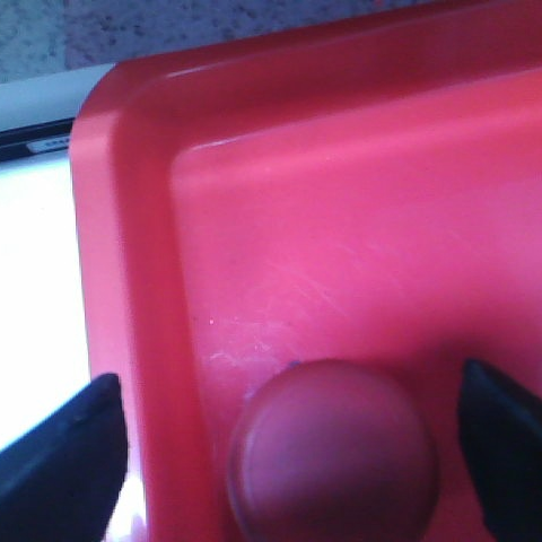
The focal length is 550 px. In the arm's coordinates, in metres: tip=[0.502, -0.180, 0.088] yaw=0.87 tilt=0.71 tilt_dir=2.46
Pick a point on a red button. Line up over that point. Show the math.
Red button: at (332, 452)
Going straight down, the gripper lands at: (301, 410)
Gap right in the image ≈ 0.006 m
Gap up in the image ≈ -0.008 m
Image right, in the arm's axes = (cos(yaw), sin(yaw)) = (cos(0.87), sin(0.87)) = (0.645, 0.764)
Image up, in the arm's axes = (-sin(yaw), cos(yaw)) = (-0.764, 0.645)
Move = gap right × image right + gap up × image up = 0.006 × (0.645, 0.764) + (-0.008) × (-0.764, 0.645) = (0.010, -0.001) m
Target = tip + move = (0.502, -0.180) + (0.010, -0.001) = (0.512, -0.181) m
Length of the move = √(0.010² + (-0.001)²) = 0.010 m
Lined up already (within 0.02 m)? 0.010 < 0.02, so yes
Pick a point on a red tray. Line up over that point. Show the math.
Red tray: at (403, 216)
Going straight down, the gripper lands at: (301, 410)
Gap right in the image ≈ 0.036 m
Gap up in the image ≈ 0.068 m
Image right, in the arm's axes = (cos(yaw), sin(yaw)) = (cos(0.87), sin(0.87)) = (0.645, 0.764)
Image up, in the arm's axes = (-sin(yaw), cos(yaw)) = (-0.764, 0.645)
Move = gap right × image right + gap up × image up = 0.036 × (0.645, 0.764) + 0.068 × (-0.764, 0.645) = (-0.029, 0.071) m
Target = tip + move = (0.502, -0.180) + (-0.029, 0.071) = (0.473, -0.109) m
Length of the move = √((-0.029)² + 0.071²) = 0.077 m
Lined up already (within 0.02 m)? 0.077 ≥ 0.02, so no
